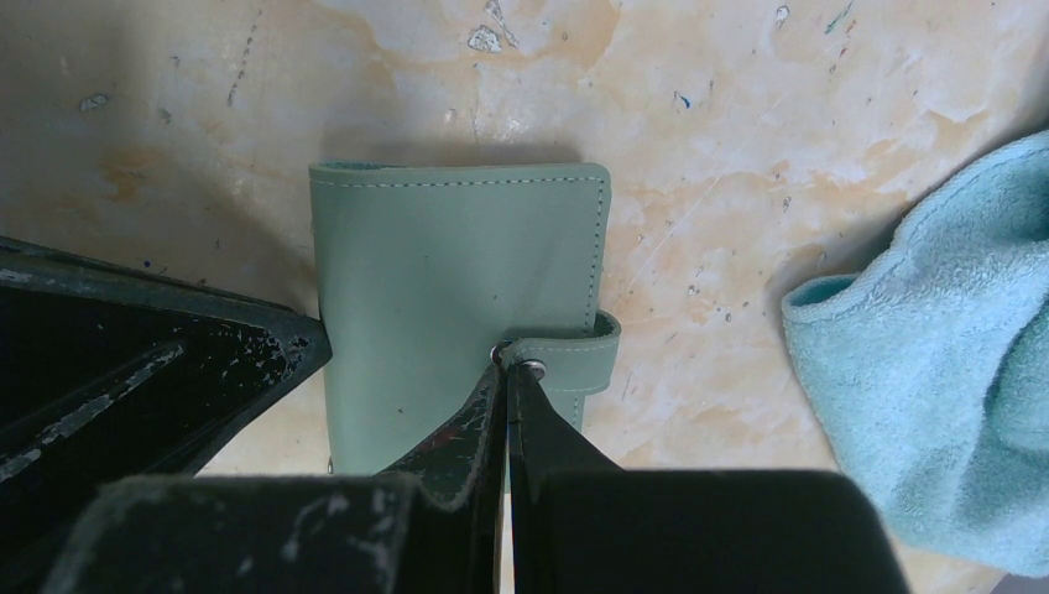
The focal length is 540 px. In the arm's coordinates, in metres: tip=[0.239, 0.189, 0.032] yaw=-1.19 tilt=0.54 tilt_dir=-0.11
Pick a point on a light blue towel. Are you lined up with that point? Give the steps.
Light blue towel: at (919, 333)
Spot straight below the gripper: (494, 342)
Offset right in the picture ~ 0.145 m
Offset up in the picture ~ -0.004 m
Picture right, in the arm's axes = (cos(yaw), sin(yaw)) = (cos(-1.19), sin(-1.19)) = (0.372, -0.928)
Picture up, in the arm's axes = (-sin(yaw), cos(yaw)) = (0.928, 0.372)
Move = offset right * picture right + offset up * picture up = 0.145 * (0.372, -0.928) + (-0.004) * (0.928, 0.372) = (0.050, -0.136) m
New position = tip + move = (0.239, 0.189) + (0.050, -0.136) = (0.289, 0.053) m
Distance to move = sqrt(0.050**2 + (-0.136)**2) = 0.145 m
Lined up (within 0.02 m)? 0.145 >= 0.02, so no
